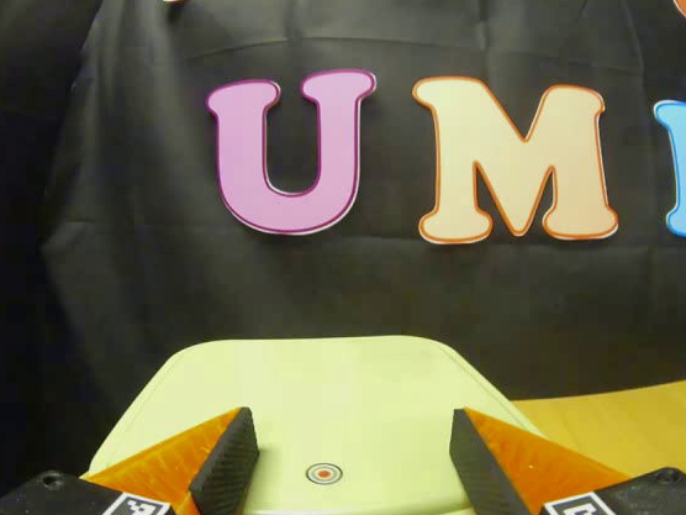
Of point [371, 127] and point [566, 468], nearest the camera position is point [566, 468].
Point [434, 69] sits 55.2 centimeters from the camera.
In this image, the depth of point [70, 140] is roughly 62.4 centimeters.
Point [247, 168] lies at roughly 61.6 centimeters from the camera.
